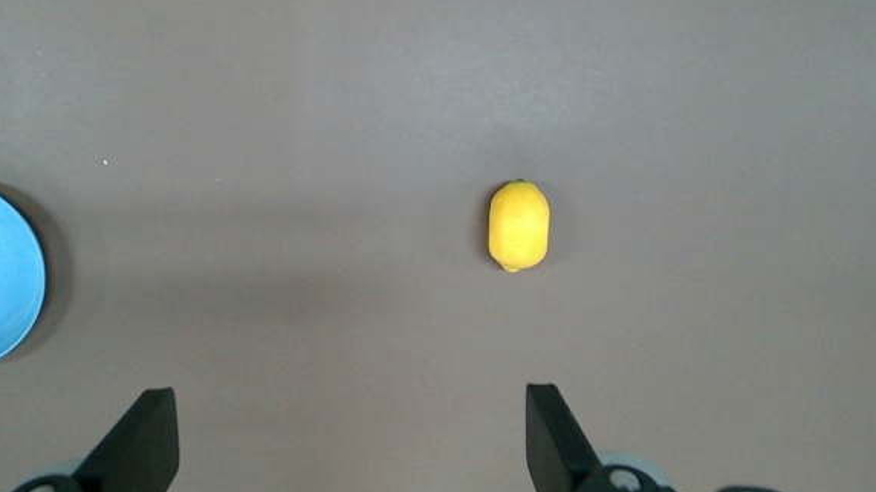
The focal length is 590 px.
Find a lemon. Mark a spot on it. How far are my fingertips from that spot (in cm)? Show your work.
Where the fingertips would meet: pixel (351, 396), depth ≈ 16.4 cm
Lemon: pixel (520, 208), depth ≈ 56.6 cm
Ahead = object depth - fingertip depth = 56.6 - 16.4 = 40.2 cm
Right of the fingertips ≈ 13.5 cm
Down from the fingertips ≈ -3.4 cm
Straight-line distance = √(ahead² + right² + down²) = √(40.2² + 13.5² + (-3.4)²) = 42.5 cm
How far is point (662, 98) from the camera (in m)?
0.608
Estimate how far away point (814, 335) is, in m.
0.629
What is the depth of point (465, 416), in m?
0.636
